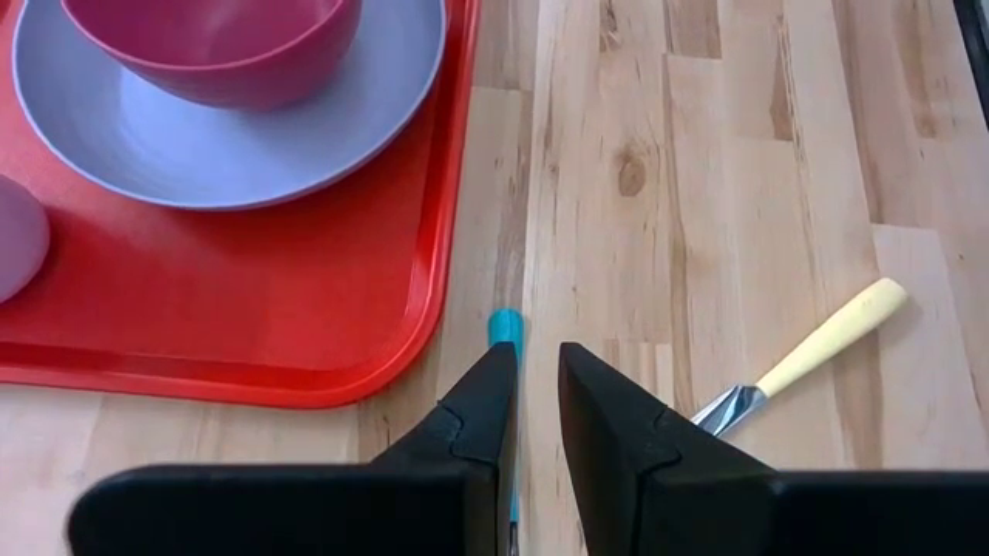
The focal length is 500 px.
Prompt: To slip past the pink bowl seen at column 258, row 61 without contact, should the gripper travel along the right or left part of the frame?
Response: Right.

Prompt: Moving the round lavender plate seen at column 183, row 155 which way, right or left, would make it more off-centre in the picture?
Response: Left.

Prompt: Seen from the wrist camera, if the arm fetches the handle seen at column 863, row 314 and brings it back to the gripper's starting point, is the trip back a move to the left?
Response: Yes.

